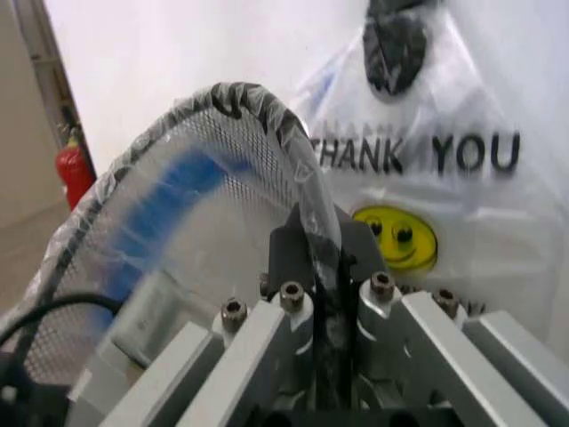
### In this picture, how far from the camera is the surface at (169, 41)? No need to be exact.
Roughly 51 centimeters

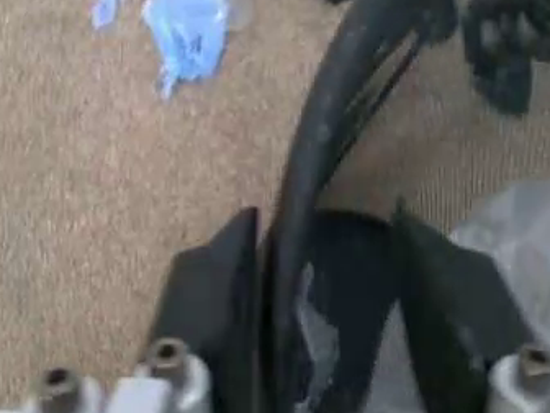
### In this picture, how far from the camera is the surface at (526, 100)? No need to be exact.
Roughly 47 centimeters

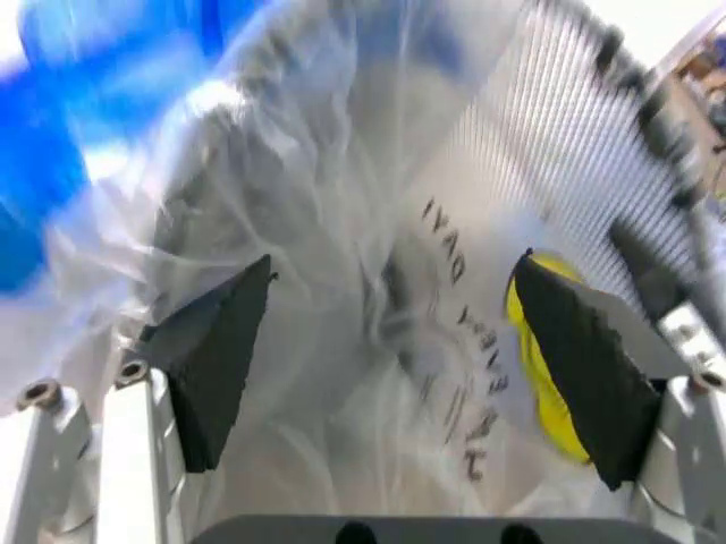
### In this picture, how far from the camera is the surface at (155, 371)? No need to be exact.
Roughly 8 centimeters

